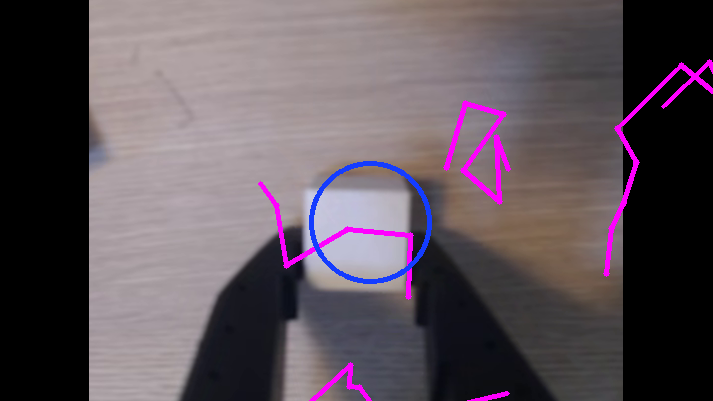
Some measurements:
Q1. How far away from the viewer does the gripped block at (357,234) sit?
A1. ~11.4 cm.

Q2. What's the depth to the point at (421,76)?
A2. ~13.0 cm.

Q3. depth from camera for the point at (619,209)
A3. ~13.7 cm.

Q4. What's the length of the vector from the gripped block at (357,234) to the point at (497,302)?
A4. ~5.8 cm.

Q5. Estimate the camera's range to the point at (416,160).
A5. ~13.2 cm.

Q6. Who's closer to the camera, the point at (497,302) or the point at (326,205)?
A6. The point at (326,205).

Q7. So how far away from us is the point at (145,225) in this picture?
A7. ~12.8 cm.

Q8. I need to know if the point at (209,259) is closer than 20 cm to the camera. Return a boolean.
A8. True

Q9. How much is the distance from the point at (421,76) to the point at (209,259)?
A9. ~8.4 cm.

